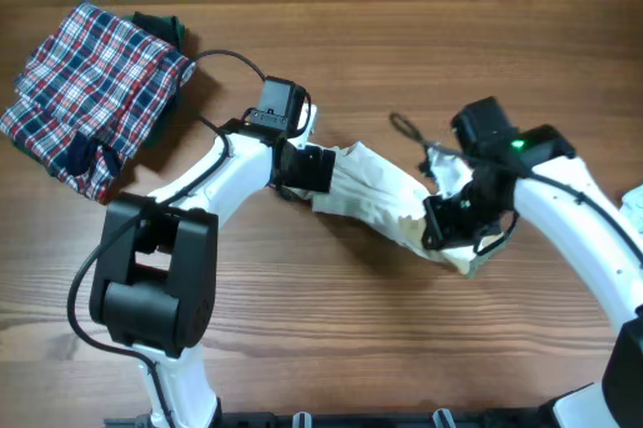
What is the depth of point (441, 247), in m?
0.71
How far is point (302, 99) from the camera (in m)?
0.77
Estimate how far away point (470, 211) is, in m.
0.69
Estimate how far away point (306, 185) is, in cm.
84.8
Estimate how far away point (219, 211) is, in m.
0.55
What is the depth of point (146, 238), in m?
0.53
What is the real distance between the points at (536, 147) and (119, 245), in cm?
39.9
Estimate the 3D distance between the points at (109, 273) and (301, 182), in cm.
39.5
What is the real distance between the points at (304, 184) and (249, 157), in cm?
23.6
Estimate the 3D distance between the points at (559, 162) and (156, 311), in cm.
39.3
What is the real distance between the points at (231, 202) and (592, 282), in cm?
35.3
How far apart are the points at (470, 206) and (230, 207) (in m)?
0.28
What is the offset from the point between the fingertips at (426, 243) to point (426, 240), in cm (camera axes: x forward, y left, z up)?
-1.1, 0.1, 0.6
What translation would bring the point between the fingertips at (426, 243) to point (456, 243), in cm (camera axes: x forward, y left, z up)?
-9.4, -2.6, 0.3
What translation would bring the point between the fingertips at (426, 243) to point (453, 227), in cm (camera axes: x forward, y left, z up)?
-9.8, -2.3, 2.4
